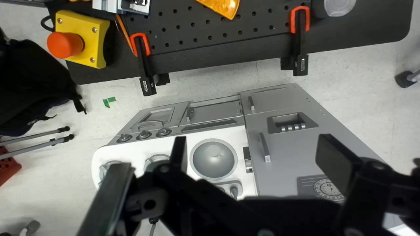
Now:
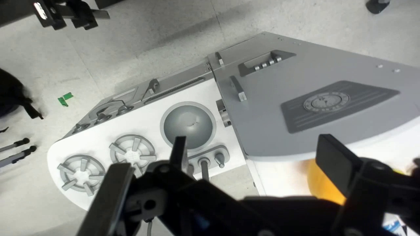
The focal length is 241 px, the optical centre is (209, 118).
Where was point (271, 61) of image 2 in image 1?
[296, 126]
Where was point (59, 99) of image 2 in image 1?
[103, 100]
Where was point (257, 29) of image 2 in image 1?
[290, 78]
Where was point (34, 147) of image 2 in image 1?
[73, 135]
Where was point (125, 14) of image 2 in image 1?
hidden
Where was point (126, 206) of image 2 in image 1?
on the gripper
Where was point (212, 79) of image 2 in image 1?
[243, 126]
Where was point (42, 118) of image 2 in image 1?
[86, 113]
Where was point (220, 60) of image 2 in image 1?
[252, 107]
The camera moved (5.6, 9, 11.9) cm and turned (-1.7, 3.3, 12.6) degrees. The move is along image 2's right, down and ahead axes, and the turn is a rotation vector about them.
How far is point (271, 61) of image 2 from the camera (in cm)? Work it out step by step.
In image 1: (296, 126)
Lens distortion: small
Corrected for the turn = (296, 126) rotated by (1.7, -3.3, -12.6) degrees = (280, 102)
Shift in y = 102 - 61 = 41 px
Pixels from centre = 102 - 118 = -16 px
Depth = (focal length × move down - pixels from centre × move ahead) / shift = (241 × 9 - (-16) × 11.9) / 41 = (2169 - (-190.4)) / 41 = 2359.4 / 41 = 57.5 cm
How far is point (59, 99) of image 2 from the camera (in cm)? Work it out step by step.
In image 1: (103, 100)
Lens distortion: small
Corrected for the turn = (103, 100) rotated by (1.7, -3.3, -12.6) degrees = (84, 118)
Shift in x = 84 - 59 = 25 px
Pixels from centre = 84 - 209 = -125 px
Depth = (focal length × move right - pixels from centre × move ahead) / shift = (241 × 5.6 - (-125) × 11.9) / 25 = (1349.6 - (-1487.5)) / 25 = 2837.1 / 25 = 113.5 cm
